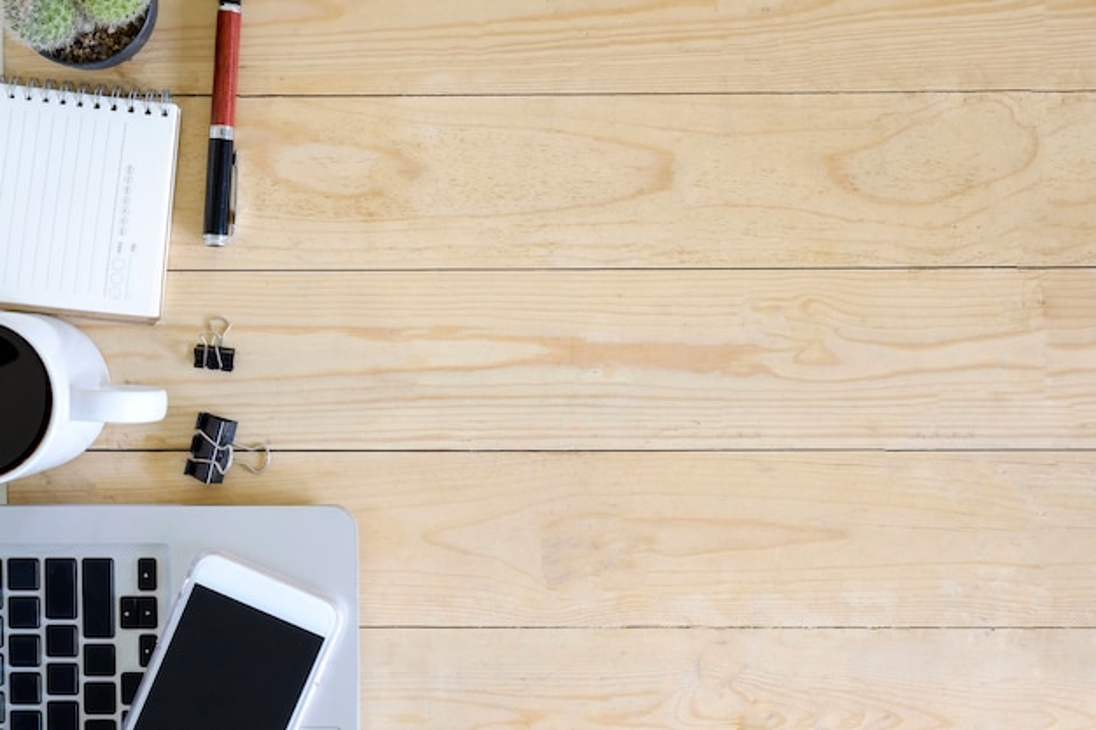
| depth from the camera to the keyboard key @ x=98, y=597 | 0.758 m. |
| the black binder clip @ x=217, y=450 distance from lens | 0.783 m. |
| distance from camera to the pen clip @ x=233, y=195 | 0.795 m. |
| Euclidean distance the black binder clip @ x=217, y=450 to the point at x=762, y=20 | 0.361 m. |
